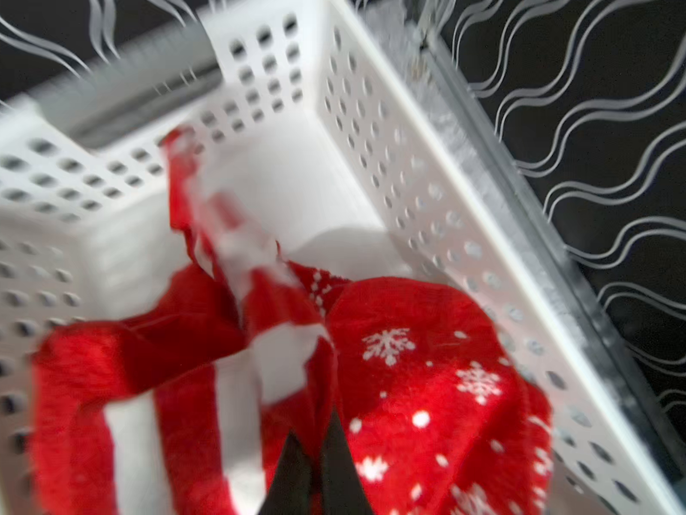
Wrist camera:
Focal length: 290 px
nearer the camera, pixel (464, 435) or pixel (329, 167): Pixel (464, 435).
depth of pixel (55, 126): 11.9 centimetres.
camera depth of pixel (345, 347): 12.8 centimetres.
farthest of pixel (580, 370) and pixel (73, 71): Pixel (73, 71).
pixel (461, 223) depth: 13.9 centimetres.
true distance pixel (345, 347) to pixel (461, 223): 7.6 centimetres.
